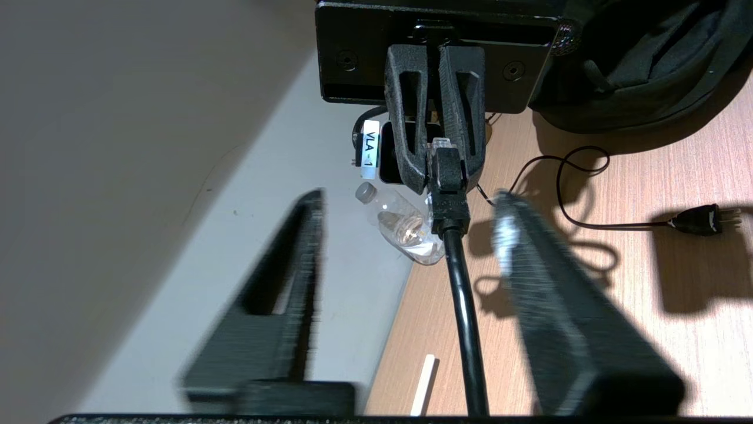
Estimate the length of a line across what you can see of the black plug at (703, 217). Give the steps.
Actual size: about 3.0 cm
Edge pixels: (702, 206), (706, 235)
Apparent size = sqrt((706 - 702)^2 + (235 - 206)^2) = 29 px
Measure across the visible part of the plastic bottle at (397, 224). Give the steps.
Actual size: about 7.3 cm
Edge pixels: (384, 237), (415, 207)
Apparent size = sqrt((415 - 384)^2 + (237 - 207)^2) = 43 px
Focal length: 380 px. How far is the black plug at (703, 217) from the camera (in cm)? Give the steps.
Distance from the camera = focal length * actual size / apparent size = 380 * 3.0 / 29 = 39.3 cm
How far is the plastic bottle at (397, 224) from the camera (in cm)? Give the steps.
Distance from the camera = focal length * actual size / apparent size = 380 * 7.3 / 43 = 64.5 cm
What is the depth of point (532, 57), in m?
0.186
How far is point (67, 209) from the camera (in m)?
0.410
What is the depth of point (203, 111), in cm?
52.5
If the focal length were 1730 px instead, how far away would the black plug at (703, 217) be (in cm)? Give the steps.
Distance from the camera = focal length * actual size / apparent size = 1730 * 3.0 / 29 = 179.0 cm
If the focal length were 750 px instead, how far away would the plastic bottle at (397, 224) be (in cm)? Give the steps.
Distance from the camera = focal length * actual size / apparent size = 750 * 7.3 / 43 = 127.3 cm
